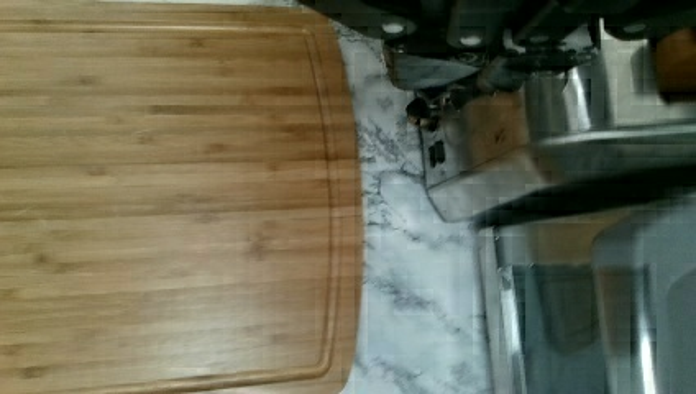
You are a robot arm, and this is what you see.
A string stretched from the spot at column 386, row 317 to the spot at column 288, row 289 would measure 0.08m.
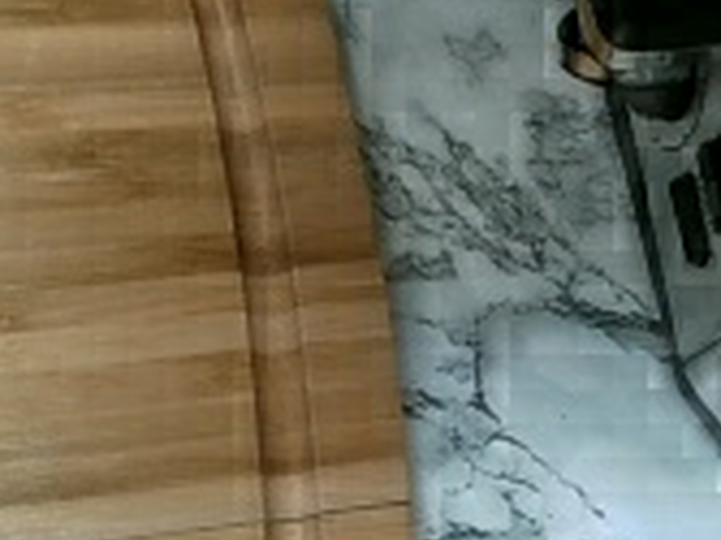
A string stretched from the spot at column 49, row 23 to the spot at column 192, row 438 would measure 0.08m.
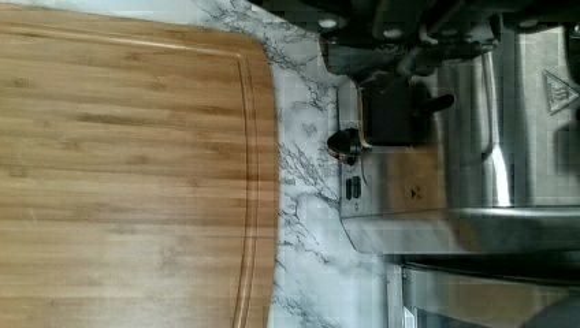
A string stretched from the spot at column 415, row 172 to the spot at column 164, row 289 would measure 0.20m.
